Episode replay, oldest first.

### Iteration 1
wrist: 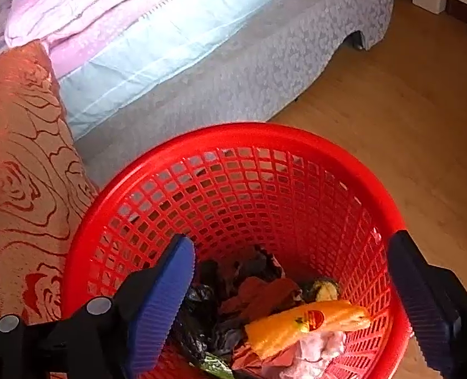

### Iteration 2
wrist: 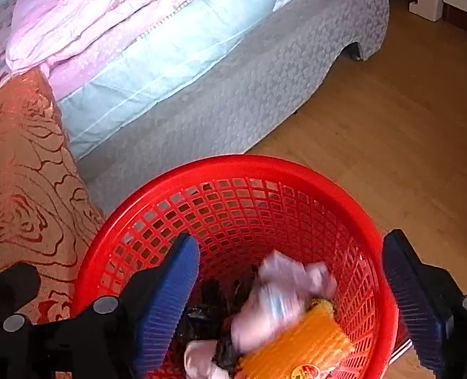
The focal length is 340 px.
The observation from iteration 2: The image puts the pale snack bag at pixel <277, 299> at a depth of 0.241 metres.
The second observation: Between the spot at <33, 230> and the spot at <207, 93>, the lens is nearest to the spot at <33, 230>.
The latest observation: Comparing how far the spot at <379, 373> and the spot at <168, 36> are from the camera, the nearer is the spot at <379, 373>.
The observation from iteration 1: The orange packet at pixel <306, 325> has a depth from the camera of 0.191 metres.
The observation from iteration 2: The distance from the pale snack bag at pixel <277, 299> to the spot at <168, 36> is 0.667 metres.
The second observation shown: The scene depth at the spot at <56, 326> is 0.078 metres.
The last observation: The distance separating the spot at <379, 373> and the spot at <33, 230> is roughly 0.240 metres.
